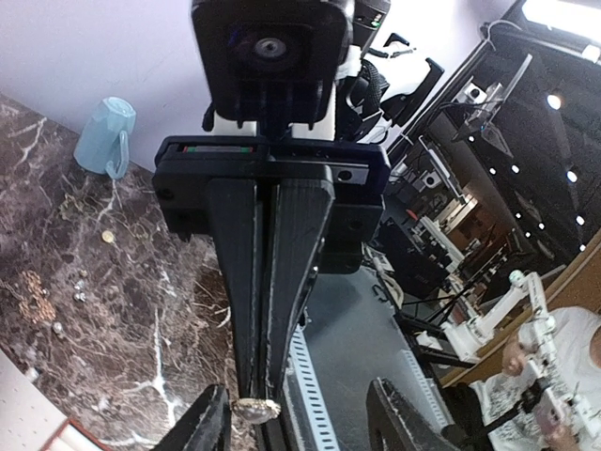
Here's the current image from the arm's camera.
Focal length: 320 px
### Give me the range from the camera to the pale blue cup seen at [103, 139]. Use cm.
42.7

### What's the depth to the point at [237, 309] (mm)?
98

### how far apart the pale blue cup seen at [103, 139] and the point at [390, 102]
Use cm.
43.4

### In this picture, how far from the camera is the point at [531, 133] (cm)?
312.5

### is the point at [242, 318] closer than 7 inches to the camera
yes

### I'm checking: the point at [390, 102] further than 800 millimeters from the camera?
no

